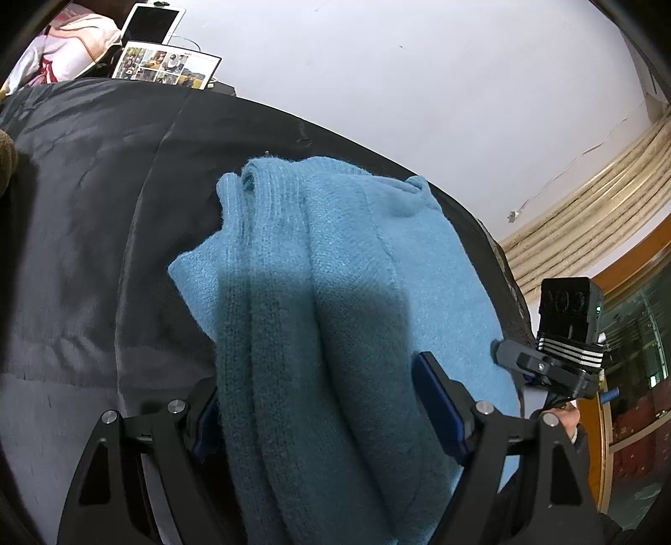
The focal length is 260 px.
Has pixel column 394, row 110 got more than 70 inches of space between it and the camera?
Answer: no
Can you tell how far pixel column 462, row 365 is from the camera?
Answer: 5.1 inches
What's the depth to pixel column 521, row 157?
Answer: 29.9 inches
Where along the depth axis is pixel column 308, row 346, counting from the camera?
Answer: 3.4 inches
